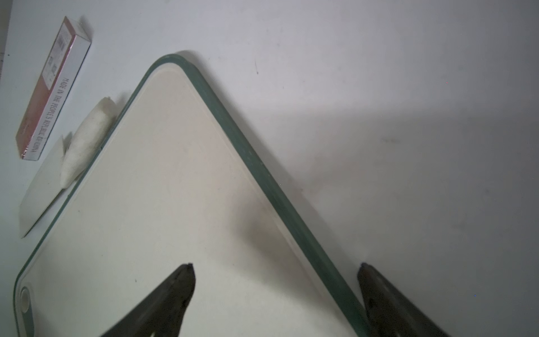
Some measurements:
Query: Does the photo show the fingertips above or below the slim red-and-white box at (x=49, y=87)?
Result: below
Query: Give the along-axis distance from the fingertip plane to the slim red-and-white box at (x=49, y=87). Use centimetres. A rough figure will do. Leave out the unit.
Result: 20
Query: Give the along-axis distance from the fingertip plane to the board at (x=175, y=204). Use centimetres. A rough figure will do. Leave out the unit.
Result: 6
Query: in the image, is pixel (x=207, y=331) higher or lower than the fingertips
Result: lower
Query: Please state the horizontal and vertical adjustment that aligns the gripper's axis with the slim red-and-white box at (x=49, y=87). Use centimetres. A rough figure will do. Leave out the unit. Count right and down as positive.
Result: (-29, -7)
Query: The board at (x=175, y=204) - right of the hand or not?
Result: no
